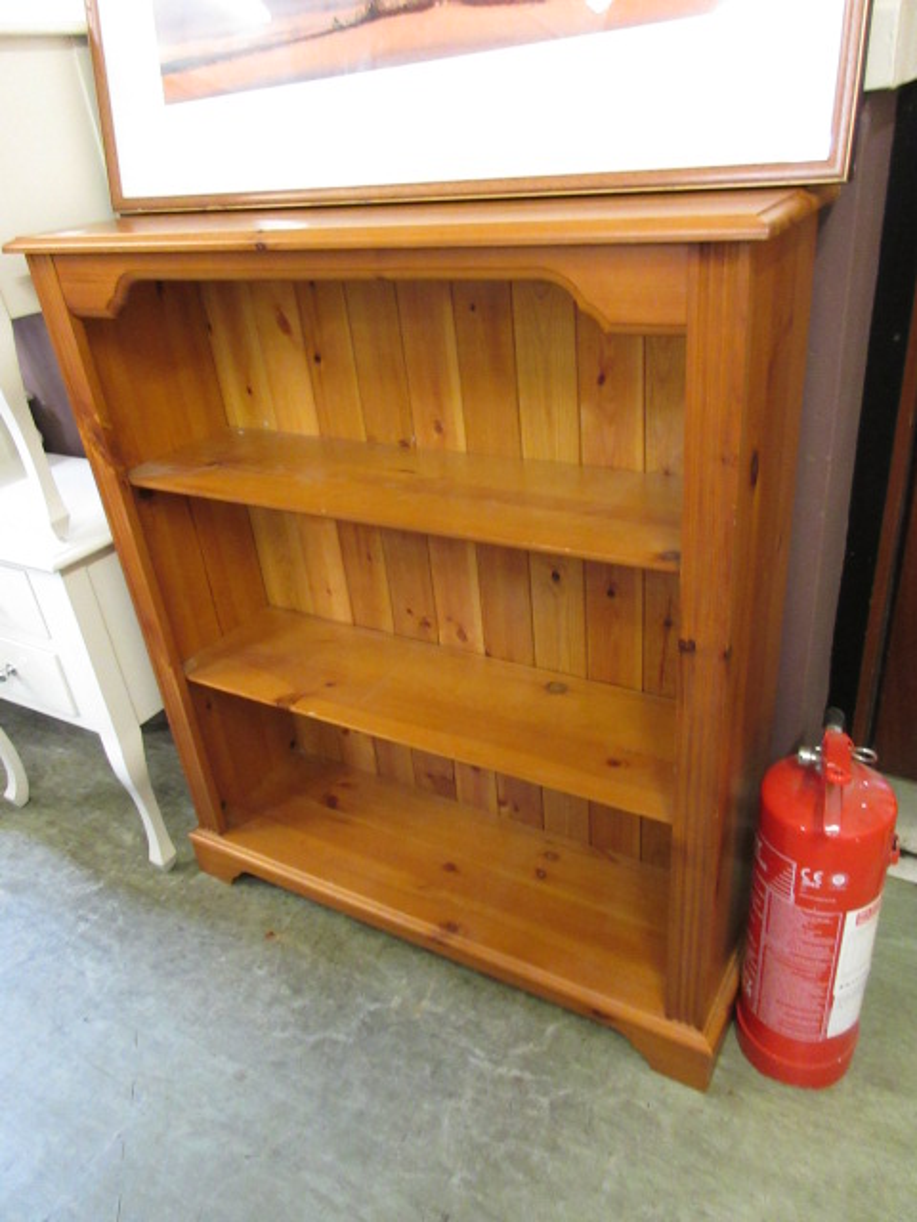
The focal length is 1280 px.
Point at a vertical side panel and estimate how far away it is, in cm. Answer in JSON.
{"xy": [730, 585], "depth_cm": 133.5}
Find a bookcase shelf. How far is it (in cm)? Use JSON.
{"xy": [463, 564], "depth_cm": 180.2}
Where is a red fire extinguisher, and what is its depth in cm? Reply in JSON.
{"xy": [814, 909], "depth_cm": 152.8}
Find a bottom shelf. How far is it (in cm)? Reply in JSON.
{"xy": [470, 894], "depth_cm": 188.3}
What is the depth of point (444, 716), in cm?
173.7
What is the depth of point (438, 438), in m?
1.72
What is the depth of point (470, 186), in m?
1.45
